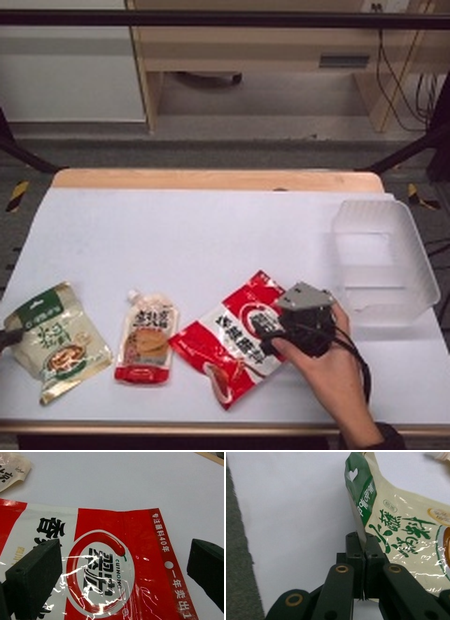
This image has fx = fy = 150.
Query: Check which of point column 334, row 504 and point column 354, row 563 is farther from the camera.
Result: Point column 334, row 504.
Query: What is the Euclidean distance between point column 397, row 518 and the green packet @ column 405, row 532, in centimetres?
Result: 1.8 cm.
Query: Camera-to-green packet @ column 405, row 532 range, in centimetres?
Result: 14.6 cm.
Query: What's the depth of point column 397, row 518 in this frame, in centimetres?
Result: 15.4 cm.
